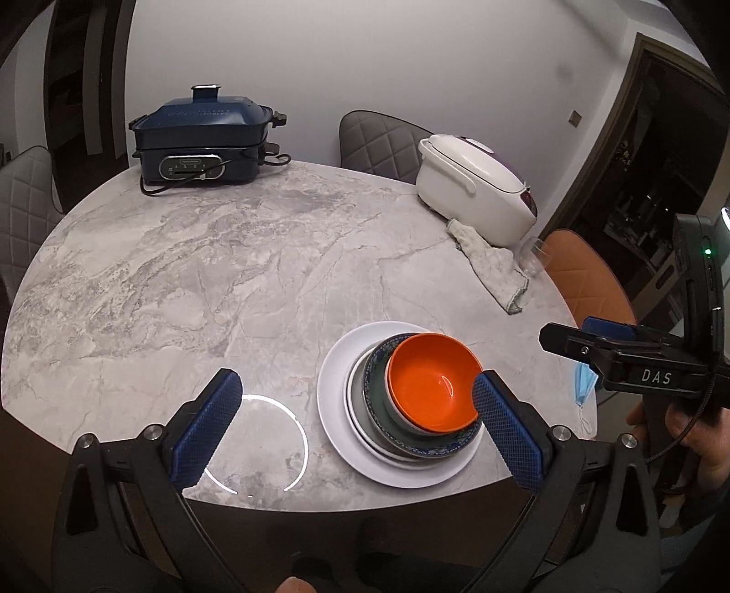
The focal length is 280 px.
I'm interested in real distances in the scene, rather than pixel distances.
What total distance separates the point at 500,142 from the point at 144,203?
1.433 m

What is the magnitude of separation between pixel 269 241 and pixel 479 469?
1.587 ft

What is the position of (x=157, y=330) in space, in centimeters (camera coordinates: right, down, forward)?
(-26.1, 4.9, 30.5)

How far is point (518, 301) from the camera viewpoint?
554mm

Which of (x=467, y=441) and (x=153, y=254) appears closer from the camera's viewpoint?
(x=467, y=441)

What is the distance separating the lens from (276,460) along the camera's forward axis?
0.827ft

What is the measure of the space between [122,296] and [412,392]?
0.422 m

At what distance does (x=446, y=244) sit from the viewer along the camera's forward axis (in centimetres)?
62.3

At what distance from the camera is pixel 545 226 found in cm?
147.3

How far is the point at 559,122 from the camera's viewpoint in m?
1.003

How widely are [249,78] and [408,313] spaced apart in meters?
1.037

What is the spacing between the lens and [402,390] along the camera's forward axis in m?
0.288

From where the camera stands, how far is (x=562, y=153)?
1153mm

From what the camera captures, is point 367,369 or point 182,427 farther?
point 367,369

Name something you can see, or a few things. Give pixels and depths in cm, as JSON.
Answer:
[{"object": "grey plate", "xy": [354, 397], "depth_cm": 28.3}, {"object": "cloth", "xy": [492, 265], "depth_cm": 58.0}, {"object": "orange bowl", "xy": [433, 383], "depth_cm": 30.4}, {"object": "dark blue patterned bowl", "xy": [378, 365], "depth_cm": 28.5}, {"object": "dark blue electric cooker", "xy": [201, 137], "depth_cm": 45.2}, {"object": "large white plate", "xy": [333, 388], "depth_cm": 30.6}]

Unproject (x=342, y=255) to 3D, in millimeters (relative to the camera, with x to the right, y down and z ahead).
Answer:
(-22, -68, 499)

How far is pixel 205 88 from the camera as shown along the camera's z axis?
0.435 meters

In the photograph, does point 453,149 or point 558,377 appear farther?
point 453,149
